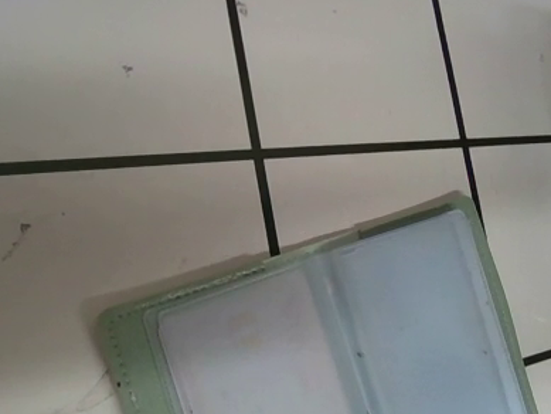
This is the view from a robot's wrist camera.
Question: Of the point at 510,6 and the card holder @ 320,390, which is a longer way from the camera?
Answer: The point at 510,6 is deeper.

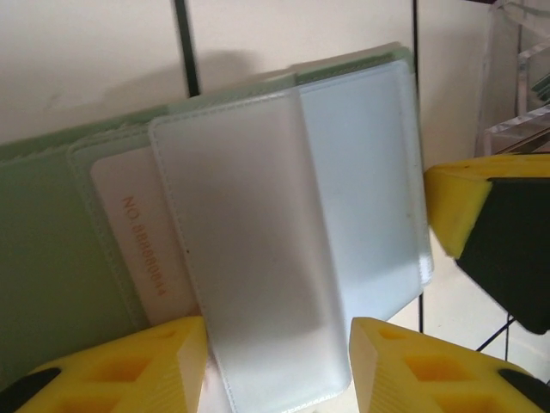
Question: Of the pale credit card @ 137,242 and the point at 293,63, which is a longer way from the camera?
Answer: The point at 293,63 is deeper.

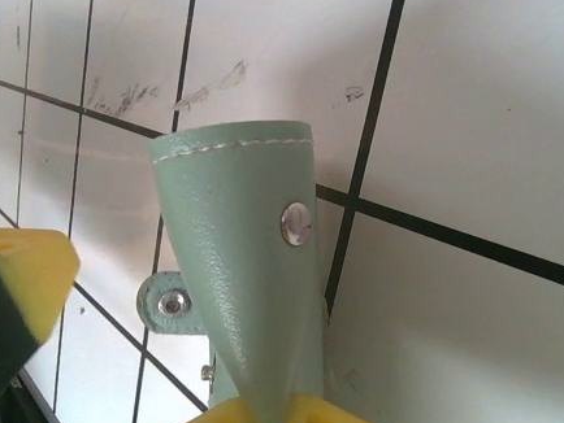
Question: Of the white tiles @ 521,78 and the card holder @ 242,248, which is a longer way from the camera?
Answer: The white tiles is deeper.

